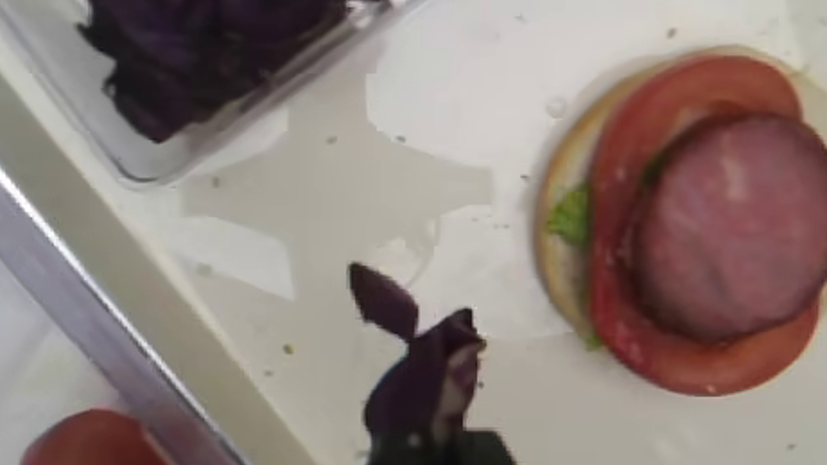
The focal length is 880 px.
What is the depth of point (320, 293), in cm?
25.5
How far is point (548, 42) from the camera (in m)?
0.245
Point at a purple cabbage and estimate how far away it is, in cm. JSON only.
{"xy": [196, 22], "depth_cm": 20.6}
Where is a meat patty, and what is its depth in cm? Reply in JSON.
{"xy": [734, 246], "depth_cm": 22.7}
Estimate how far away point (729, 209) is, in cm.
22.6
